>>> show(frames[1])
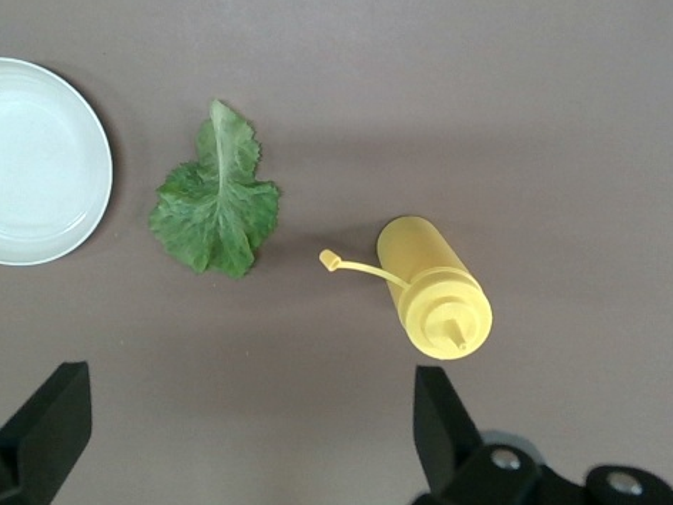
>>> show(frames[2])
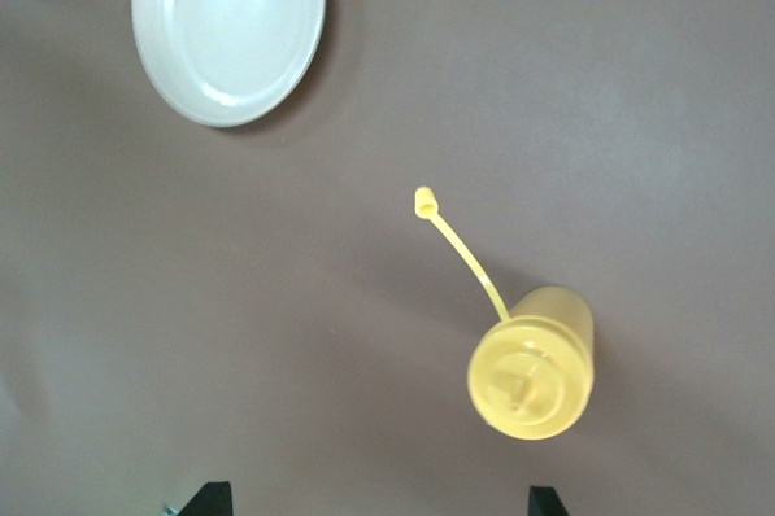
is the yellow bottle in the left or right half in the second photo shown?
Right.
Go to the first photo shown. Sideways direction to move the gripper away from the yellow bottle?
Left.
